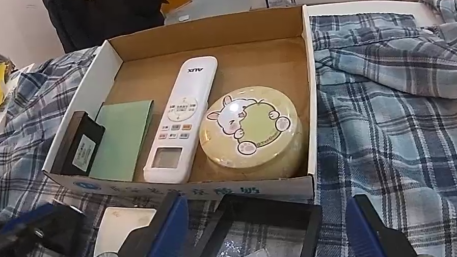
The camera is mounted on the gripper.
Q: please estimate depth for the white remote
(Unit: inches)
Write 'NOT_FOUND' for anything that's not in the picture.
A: About 10.5 inches
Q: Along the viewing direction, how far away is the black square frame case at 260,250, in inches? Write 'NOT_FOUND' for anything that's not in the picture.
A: About 7.2 inches
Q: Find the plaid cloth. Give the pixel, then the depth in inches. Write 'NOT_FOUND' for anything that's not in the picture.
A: 444,145, 8.8 inches
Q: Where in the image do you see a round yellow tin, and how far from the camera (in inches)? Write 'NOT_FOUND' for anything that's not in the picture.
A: 252,132, 8.0 inches
